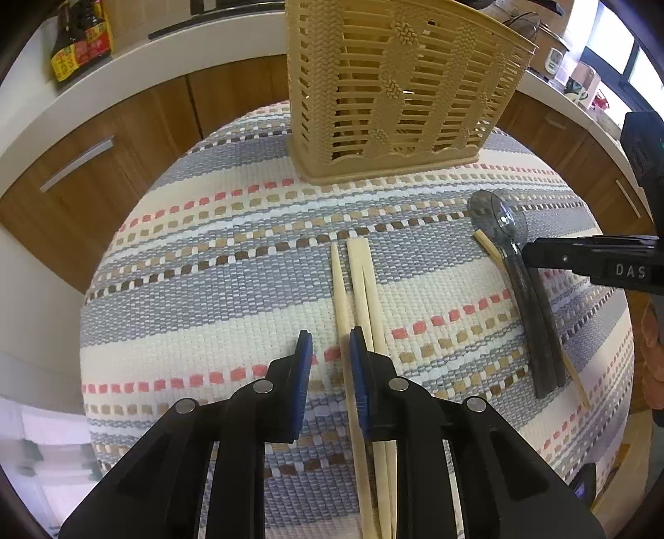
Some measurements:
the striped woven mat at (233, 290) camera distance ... 14.3 centimeters
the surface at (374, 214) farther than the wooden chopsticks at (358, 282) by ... 2.6 centimeters
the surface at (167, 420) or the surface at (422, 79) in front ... the surface at (167, 420)
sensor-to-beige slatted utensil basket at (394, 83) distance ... 11.6 centimeters
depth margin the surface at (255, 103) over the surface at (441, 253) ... 8.0 centimeters
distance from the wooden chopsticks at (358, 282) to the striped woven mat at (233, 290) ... 7.4 centimeters
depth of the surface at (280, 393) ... 7.6 centimeters
